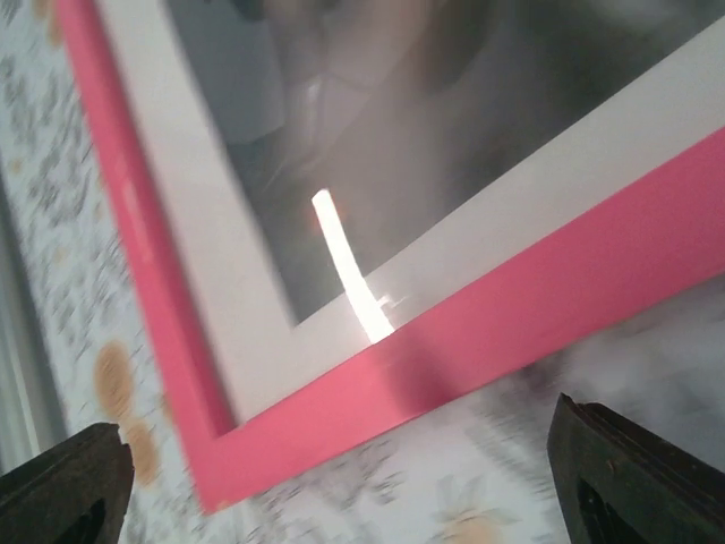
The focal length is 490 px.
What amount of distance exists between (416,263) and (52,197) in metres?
0.262

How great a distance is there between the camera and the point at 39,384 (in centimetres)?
29.6

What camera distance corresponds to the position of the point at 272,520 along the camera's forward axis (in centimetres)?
17.1

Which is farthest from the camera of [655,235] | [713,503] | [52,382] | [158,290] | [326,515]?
[52,382]

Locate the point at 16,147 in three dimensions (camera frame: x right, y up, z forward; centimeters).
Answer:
(-24.9, 8.9, 33.1)

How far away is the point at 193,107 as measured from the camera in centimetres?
20.0

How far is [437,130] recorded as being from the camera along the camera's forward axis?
0.441 ft

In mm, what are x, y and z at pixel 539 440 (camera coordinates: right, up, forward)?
(42, -40, 119)

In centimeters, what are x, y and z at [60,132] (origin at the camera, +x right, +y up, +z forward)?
(-18.5, 8.6, 28.5)

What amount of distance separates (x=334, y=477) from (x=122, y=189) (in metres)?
0.153

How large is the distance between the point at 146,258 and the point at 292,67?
0.098 m

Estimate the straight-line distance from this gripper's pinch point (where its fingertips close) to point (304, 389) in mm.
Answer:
51

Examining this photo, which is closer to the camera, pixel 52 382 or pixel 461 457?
pixel 461 457

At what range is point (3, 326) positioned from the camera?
1.066ft

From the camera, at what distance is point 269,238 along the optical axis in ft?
0.563

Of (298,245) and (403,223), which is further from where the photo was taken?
(298,245)

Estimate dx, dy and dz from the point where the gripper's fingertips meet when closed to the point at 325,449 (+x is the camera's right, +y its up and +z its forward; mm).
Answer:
(-6, -16, 44)

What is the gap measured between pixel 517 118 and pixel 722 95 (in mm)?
39

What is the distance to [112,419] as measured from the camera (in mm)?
241

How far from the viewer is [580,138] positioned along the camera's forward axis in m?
0.114

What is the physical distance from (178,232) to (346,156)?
91mm

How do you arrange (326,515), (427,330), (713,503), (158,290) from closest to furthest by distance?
(713,503) → (427,330) → (326,515) → (158,290)

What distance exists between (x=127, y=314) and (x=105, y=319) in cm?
2.2

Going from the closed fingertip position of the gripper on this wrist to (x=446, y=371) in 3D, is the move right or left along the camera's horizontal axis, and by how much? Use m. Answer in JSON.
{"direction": "right", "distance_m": 0.025}

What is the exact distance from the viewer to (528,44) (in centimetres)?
12.1

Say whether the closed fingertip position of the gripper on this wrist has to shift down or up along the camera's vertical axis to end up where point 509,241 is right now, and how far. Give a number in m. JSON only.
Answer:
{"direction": "up", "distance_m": 0.042}

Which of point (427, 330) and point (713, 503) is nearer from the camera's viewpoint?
point (713, 503)
